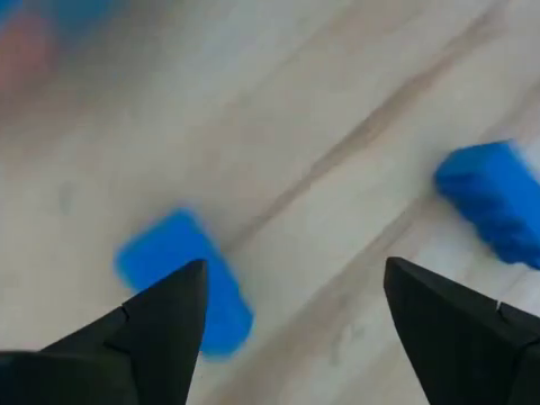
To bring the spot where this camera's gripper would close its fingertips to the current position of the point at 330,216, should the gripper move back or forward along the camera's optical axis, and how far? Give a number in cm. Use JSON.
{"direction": "forward", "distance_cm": 7.3}

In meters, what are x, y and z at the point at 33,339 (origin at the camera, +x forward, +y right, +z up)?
(0.161, -0.108, -0.063)

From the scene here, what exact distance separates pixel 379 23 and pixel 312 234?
0.11m

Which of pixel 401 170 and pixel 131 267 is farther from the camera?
pixel 401 170

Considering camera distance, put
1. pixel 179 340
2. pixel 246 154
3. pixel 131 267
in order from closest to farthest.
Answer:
pixel 179 340 → pixel 131 267 → pixel 246 154

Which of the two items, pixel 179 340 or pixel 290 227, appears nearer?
pixel 179 340

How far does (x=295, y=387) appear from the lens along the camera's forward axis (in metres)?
0.18

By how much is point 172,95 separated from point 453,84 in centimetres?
14.3

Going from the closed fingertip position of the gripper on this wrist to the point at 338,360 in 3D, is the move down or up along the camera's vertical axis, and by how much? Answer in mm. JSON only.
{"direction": "down", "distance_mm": 60}

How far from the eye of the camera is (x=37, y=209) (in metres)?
0.16

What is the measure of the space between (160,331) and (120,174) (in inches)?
4.53

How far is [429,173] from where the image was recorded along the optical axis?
0.19 m

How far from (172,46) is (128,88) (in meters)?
0.03

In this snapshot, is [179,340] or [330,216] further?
[330,216]

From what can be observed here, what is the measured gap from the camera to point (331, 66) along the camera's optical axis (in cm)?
18.1

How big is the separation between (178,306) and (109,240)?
0.339 feet

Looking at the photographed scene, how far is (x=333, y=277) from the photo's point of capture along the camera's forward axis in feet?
0.60

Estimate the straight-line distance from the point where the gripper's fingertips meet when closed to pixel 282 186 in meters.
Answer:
0.07

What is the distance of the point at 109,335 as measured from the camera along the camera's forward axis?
6.1 centimetres

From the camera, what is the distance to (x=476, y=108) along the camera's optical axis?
0.19 metres

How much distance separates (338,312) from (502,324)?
0.406 ft

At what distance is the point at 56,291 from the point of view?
163 millimetres

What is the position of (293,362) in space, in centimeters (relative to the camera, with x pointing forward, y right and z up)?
(18.1, 1.1, -8.0)

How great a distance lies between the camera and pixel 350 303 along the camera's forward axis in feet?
0.61

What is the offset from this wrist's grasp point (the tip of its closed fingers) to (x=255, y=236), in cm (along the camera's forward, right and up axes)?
(6.7, -1.4, 0.4)

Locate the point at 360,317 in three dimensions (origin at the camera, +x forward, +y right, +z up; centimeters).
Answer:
(18.6, 4.6, -5.9)

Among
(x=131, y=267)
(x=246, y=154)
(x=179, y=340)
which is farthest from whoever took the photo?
(x=246, y=154)
